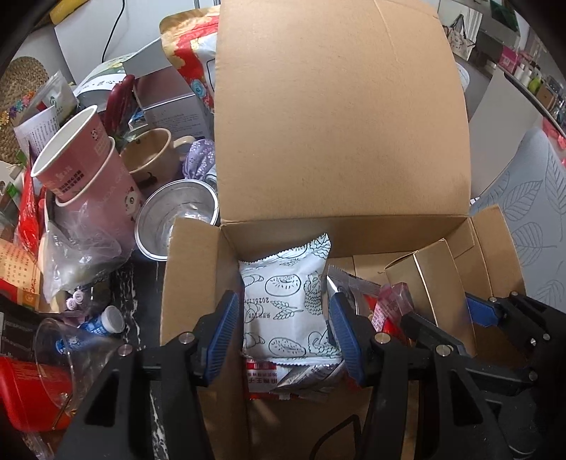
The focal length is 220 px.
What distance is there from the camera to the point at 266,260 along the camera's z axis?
7.34 inches

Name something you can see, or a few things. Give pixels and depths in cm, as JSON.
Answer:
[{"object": "white pouch", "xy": [283, 304], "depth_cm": 15.0}, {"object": "box", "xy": [336, 124], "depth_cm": 13.1}]

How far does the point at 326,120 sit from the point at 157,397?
0.309 meters

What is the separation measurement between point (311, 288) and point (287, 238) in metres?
0.046

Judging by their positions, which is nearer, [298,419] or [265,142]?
[265,142]

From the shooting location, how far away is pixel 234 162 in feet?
0.454

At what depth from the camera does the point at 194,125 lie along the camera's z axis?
255 millimetres

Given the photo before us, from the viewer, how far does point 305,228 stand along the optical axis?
6.48 inches

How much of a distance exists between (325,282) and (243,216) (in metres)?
0.082

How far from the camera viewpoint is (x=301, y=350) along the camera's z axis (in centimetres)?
14.4

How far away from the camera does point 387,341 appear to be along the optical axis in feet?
0.232

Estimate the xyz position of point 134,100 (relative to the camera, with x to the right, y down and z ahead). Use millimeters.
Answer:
(-208, -196, 207)

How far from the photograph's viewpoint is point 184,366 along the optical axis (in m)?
0.060

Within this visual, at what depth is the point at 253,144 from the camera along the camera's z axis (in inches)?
5.31

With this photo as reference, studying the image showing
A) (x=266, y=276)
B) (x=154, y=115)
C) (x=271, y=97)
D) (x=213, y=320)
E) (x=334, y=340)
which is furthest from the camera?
(x=154, y=115)

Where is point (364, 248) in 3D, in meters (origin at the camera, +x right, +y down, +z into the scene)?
(0.082, 0.009, 0.205)

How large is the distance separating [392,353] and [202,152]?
26.6 cm

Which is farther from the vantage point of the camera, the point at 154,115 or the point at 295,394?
the point at 154,115
